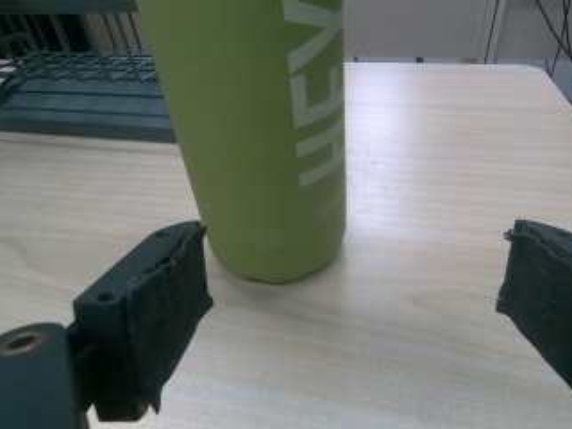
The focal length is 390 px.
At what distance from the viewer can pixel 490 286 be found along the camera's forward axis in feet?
0.57

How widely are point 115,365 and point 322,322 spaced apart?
0.11 metres

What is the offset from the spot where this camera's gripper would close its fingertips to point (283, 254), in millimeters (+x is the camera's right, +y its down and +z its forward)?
(-19, 9, 63)

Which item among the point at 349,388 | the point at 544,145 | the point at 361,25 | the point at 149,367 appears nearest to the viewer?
the point at 149,367

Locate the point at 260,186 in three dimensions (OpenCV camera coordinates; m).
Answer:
(-0.010, -0.011, 0.152)

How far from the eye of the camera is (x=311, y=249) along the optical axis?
17.7 cm

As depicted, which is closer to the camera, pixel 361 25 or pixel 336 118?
pixel 336 118

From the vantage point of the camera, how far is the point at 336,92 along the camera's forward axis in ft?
0.47

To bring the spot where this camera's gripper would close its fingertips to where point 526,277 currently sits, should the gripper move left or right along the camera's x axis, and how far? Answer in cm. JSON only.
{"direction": "right", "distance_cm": 3.6}

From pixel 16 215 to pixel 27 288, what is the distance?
0.244 ft

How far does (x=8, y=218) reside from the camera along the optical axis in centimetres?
25.0

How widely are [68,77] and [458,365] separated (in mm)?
396

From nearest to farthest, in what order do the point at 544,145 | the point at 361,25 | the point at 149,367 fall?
the point at 149,367, the point at 544,145, the point at 361,25

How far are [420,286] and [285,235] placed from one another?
7.0 cm

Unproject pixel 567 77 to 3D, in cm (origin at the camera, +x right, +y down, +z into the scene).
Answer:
(101.7, -49.5, 131.3)

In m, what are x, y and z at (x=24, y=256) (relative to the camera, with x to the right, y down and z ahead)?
(-0.140, 0.023, 0.220)

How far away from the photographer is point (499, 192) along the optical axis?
23.0 centimetres

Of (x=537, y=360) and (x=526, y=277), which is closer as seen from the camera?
(x=526, y=277)

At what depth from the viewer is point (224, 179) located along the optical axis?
0.505 feet

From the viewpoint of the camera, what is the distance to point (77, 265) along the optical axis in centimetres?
21.1

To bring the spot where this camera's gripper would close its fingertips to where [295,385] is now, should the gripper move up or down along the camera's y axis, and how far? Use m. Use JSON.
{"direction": "down", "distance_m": 0.056}

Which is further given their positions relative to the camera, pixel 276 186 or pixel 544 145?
pixel 544 145

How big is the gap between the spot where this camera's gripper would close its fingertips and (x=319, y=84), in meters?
0.06

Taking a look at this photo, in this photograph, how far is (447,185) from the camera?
0.24 m

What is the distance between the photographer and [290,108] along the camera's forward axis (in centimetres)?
13.4

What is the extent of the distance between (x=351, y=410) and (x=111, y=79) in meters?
0.34

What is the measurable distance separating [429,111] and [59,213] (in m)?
0.29
